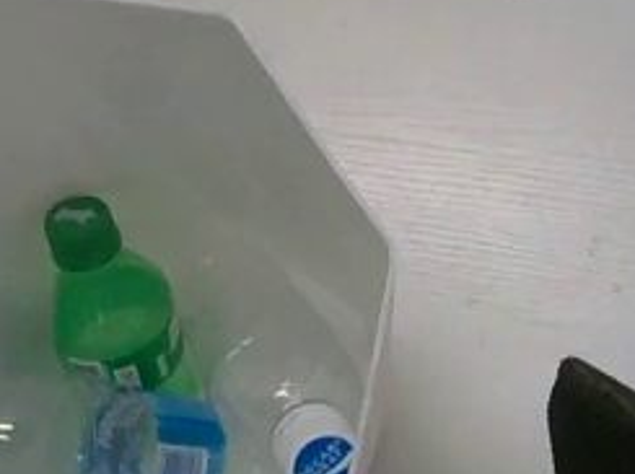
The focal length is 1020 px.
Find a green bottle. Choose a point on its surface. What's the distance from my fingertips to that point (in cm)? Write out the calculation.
Where the fingertips would meet: pixel (242, 379), depth ≈ 14.9 cm
Green bottle: pixel (115, 304), depth ≈ 45.6 cm
Forward = object depth - fingertip depth = 45.6 - 14.9 = 30.7 cm
Right of the fingertips ≈ -7.0 cm
Down from the fingertips ≈ 0.0 cm
Total distance = sqrt(forward^2 + right^2 + down^2) = sqrt(30.7^2 + (-7.0)^2 + 0.0^2) = 31.5 cm
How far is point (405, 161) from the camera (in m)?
0.569
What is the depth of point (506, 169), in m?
0.558
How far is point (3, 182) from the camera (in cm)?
41.3
